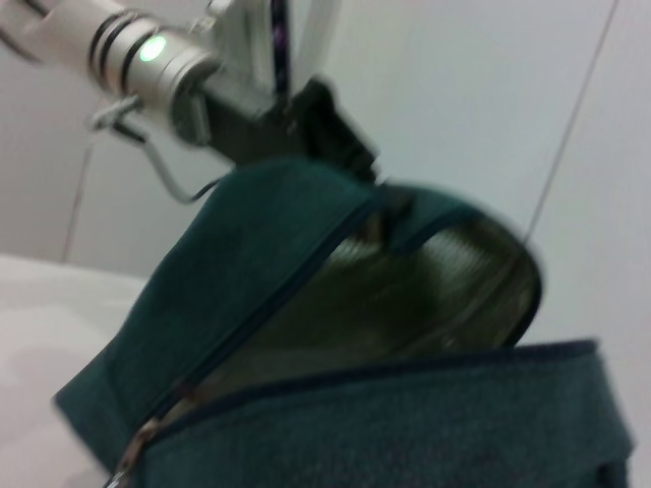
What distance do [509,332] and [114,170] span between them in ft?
4.097

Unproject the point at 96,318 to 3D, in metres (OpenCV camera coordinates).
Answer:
(-0.229, 0.071, 0.603)

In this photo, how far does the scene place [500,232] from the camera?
308 mm

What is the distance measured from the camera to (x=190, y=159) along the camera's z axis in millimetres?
1354

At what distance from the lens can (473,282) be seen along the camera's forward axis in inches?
12.67

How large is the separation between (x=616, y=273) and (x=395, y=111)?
1.436 ft

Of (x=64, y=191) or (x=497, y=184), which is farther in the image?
(x=64, y=191)

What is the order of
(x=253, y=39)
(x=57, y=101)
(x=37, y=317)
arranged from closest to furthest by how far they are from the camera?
(x=253, y=39), (x=37, y=317), (x=57, y=101)

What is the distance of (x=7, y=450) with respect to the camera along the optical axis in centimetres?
39.4

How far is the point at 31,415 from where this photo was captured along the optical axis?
434mm

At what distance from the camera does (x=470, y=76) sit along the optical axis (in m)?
0.717

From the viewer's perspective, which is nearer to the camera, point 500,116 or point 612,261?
point 612,261

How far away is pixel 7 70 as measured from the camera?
1280 mm

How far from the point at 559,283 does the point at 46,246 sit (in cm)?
123.7

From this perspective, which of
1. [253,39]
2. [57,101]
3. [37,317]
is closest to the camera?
[253,39]

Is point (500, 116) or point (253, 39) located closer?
point (253, 39)

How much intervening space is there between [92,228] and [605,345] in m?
1.226

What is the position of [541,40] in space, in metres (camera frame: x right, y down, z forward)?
(0.210, -0.207, 0.625)

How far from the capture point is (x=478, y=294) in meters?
0.324

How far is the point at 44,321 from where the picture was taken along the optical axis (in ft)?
1.845

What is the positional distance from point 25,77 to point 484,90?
102.3 cm

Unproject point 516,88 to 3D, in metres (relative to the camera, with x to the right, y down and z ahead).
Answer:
(0.192, -0.164, 0.646)

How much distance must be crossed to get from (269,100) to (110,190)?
119.1 centimetres
